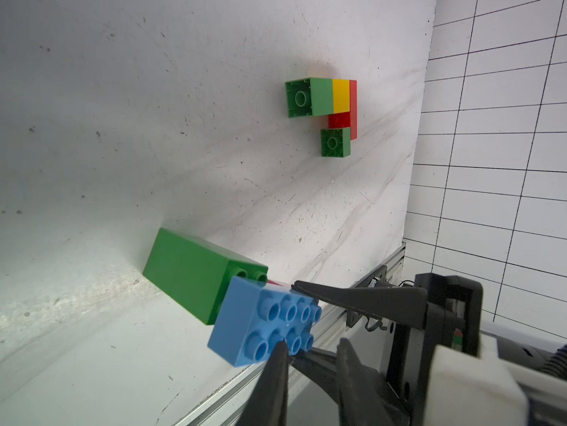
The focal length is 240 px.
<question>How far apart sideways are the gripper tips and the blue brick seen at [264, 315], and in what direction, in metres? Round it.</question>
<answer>Centering the tool tip on the blue brick seen at [264, 315] calls for a sideways translation of 0.02 metres left.</answer>
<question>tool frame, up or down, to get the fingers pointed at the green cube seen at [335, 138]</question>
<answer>In gripper coordinates, the vertical direction toward the green cube seen at [335, 138] is up.</answer>
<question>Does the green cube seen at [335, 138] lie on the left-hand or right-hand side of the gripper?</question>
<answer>For alignment with the green cube seen at [335, 138], the direction of travel is right.</answer>
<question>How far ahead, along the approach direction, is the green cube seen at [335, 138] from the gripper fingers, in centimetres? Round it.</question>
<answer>The forward distance from the fingertips along the tool axis to the green cube seen at [335, 138] is 23 centimetres.</answer>
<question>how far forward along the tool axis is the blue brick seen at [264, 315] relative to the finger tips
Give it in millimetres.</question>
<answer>Only counting the approach direction, the blue brick seen at [264, 315] is forward of the fingertip plane by 15 millimetres.</answer>
